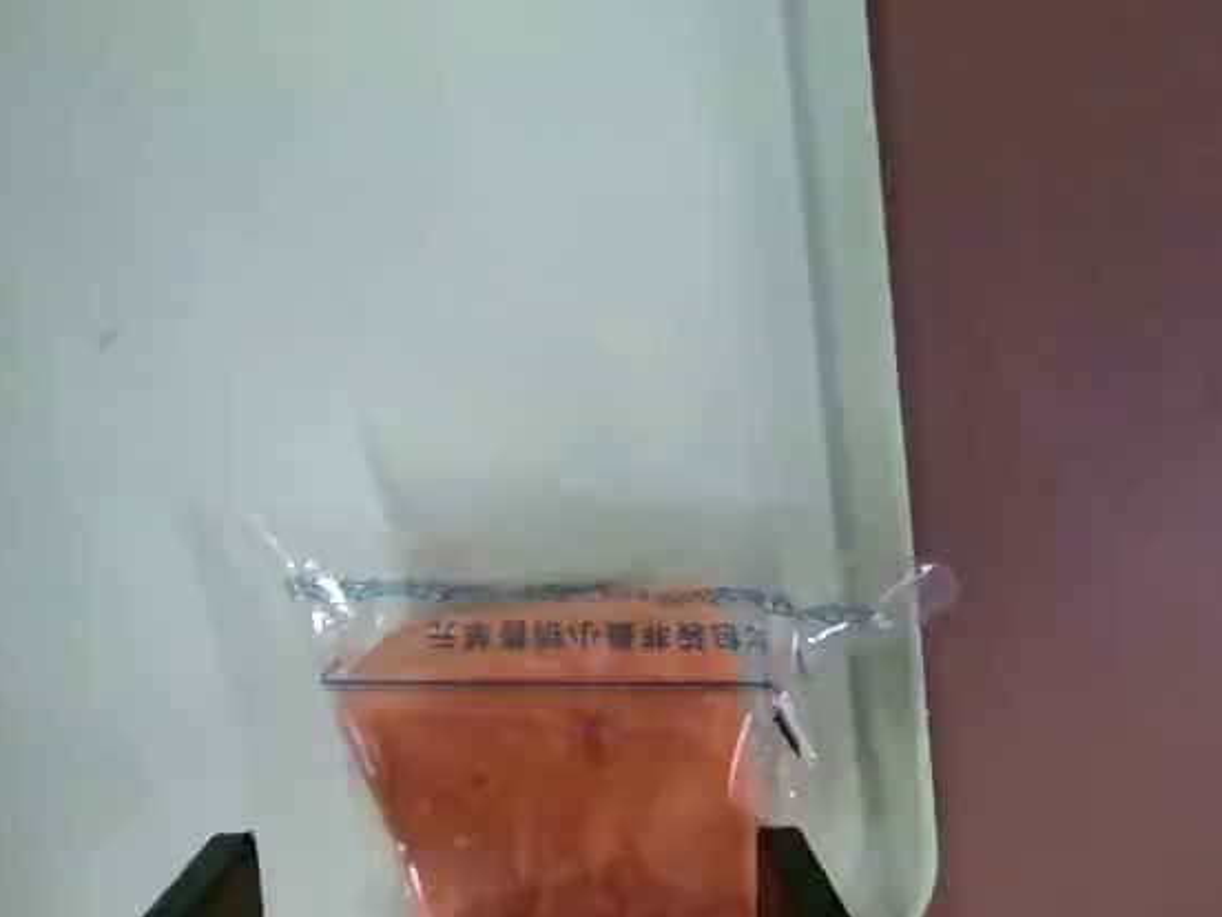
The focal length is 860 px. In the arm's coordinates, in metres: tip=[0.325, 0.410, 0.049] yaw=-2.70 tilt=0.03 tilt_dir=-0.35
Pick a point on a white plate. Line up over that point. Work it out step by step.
White plate: at (552, 249)
Going straight down, the gripper lands at: (518, 819)
Error right in the image ~ 0.006 m
Error up in the image ~ 0.112 m
Image right, in the arm's axes = (cos(yaw), sin(yaw)) = (cos(-2.70), sin(-2.70)) = (-0.904, -0.427)
Image up, in the arm's axes = (-sin(yaw), cos(yaw)) = (0.427, -0.904)
Move = error right * image right + error up * image up = 0.006 * (-0.904, -0.427) + 0.112 * (0.427, -0.904) = (0.042, -0.104) m
Goal = tip + move = (0.325, 0.410) + (0.042, -0.104) = (0.367, 0.306) m
Distance to move = sqrt(0.042**2 + (-0.104)**2) = 0.112 m
Lined up already (within 0.02 m)? 0.112 >= 0.02, so no
